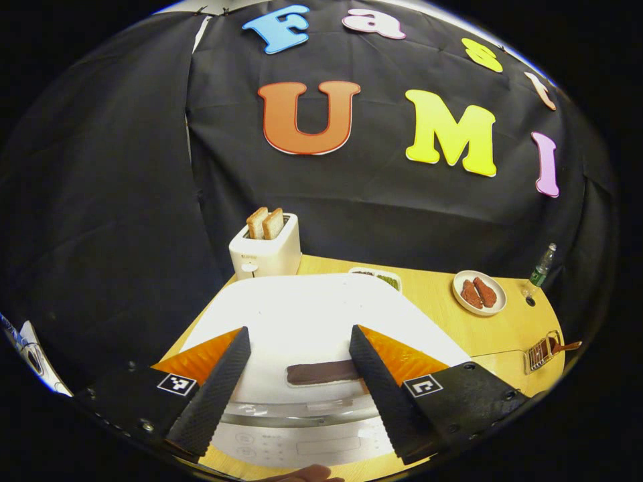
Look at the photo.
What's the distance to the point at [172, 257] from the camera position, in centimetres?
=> The point at [172, 257] sits about 60.8 centimetres away.
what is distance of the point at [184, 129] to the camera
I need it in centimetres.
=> Roughly 51.1 centimetres.
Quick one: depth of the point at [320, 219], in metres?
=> 0.686 metres or so.
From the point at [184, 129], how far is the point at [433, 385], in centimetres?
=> Roughly 83.6 centimetres.
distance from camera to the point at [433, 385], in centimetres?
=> The point at [433, 385] sits about 6.2 centimetres away.
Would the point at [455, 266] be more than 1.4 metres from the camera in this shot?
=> No
